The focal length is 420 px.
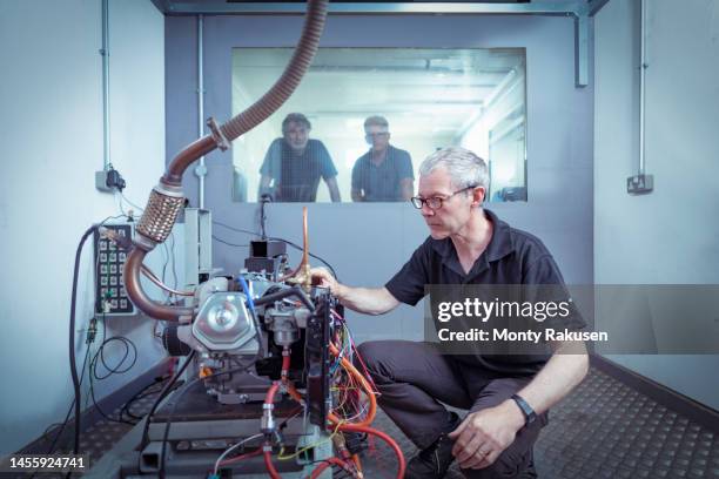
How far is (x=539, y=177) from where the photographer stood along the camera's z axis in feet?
8.74

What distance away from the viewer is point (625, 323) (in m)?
2.32

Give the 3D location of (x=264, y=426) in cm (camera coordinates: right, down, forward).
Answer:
(-19, 37, 83)

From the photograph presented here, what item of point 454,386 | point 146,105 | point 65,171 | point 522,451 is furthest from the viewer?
point 146,105

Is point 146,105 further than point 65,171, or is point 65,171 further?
point 146,105

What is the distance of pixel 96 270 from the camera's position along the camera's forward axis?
6.17ft

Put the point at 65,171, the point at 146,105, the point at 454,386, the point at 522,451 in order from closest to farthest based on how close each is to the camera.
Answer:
the point at 522,451 < the point at 454,386 < the point at 65,171 < the point at 146,105

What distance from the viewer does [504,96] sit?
9.07ft

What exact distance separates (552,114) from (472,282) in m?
1.79

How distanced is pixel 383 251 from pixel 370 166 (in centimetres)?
56

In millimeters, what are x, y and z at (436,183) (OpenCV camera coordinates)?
(244, -177, 1328)

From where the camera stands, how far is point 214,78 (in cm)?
266

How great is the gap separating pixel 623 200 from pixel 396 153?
134cm

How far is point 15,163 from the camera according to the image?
1.45 metres

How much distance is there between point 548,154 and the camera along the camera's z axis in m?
2.67

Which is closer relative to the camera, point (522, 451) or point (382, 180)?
point (522, 451)

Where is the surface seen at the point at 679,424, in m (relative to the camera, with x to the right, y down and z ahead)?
(1.34, 0.77, 1.75)

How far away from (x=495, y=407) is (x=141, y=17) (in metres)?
2.62

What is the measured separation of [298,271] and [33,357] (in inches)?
41.5

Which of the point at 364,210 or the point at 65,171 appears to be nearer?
the point at 65,171

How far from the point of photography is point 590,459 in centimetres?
147

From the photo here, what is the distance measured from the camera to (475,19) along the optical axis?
8.73 ft

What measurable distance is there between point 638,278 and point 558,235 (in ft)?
1.81
